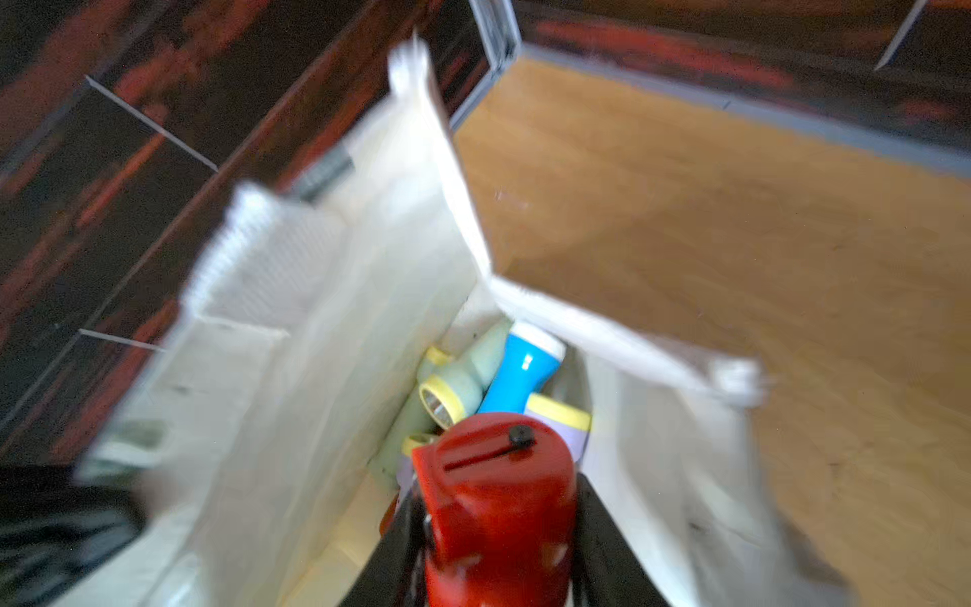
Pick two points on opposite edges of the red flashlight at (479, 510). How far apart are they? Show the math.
Physical size: about 3.5 cm
Endpoints: (423, 505), (576, 519)
Size in pixels = sqrt((576 - 423)^2 + (519 - 505)^2) = 154 px
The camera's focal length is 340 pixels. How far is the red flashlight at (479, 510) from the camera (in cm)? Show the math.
Distance = focal length * physical size / size in pixels = 340 * 3.5 / 154 = 7.7 cm
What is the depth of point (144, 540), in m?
0.087
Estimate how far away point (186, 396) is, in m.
0.083
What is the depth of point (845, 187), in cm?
29.1
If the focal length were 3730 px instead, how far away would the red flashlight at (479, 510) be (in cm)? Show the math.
Distance = focal length * physical size / size in pixels = 3730 * 3.5 / 154 = 84.8 cm
